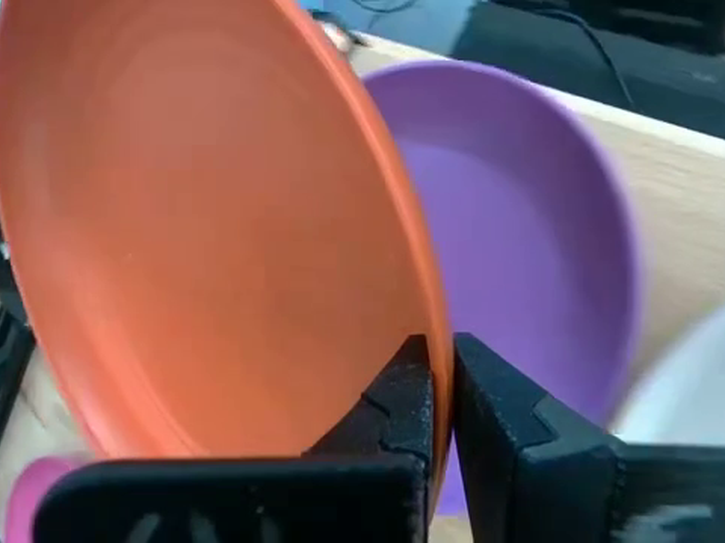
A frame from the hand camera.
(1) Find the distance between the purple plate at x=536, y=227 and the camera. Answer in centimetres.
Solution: 21.1
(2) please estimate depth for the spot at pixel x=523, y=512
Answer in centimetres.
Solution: 5.9
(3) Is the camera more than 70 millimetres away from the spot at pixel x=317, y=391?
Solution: Yes.
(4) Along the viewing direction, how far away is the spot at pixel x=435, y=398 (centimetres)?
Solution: 8.1
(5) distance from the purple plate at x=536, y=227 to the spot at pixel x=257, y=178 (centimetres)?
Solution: 13.1
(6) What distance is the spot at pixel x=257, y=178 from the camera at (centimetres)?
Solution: 13.3
